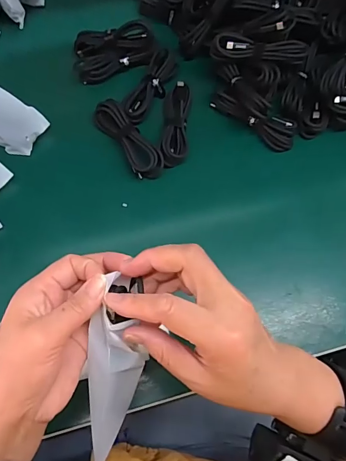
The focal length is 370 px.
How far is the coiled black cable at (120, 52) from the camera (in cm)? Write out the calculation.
Edge pixels: (74, 64), (156, 47)
True size: about 10.4 cm
Apparent size = sqrt((156 - 74)^2 + (64 - 47)^2) = 84 px
Depth = focal length * true size / apparent size = 370 * 10.4 / 84 = 45.8 cm
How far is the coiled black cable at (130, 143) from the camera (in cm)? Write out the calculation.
Edge pixels: (99, 103), (158, 177)
True size: about 11.2 cm
Apparent size = sqrt((158 - 99)^2 + (177 - 103)^2) = 95 px
Depth = focal length * true size / apparent size = 370 * 11.2 / 95 = 43.6 cm
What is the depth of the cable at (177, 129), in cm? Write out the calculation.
Edge pixels: (177, 80), (173, 167)
True size: about 10.5 cm
Apparent size = sqrt((177 - 173)^2 + (167 - 80)^2) = 87 px
Depth = focal length * true size / apparent size = 370 * 10.5 / 87 = 44.7 cm
